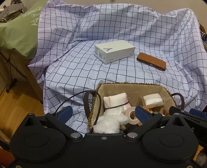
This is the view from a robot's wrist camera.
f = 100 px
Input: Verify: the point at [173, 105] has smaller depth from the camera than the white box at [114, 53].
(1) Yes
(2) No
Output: 1
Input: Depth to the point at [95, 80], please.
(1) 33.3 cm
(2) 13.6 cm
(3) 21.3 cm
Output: 1
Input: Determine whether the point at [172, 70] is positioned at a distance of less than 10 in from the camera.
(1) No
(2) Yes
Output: 1
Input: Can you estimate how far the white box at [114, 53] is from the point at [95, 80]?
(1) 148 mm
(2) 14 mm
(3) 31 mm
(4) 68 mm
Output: 1
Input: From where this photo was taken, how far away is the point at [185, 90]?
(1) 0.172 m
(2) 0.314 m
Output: 2
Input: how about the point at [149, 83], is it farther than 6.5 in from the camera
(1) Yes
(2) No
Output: 1
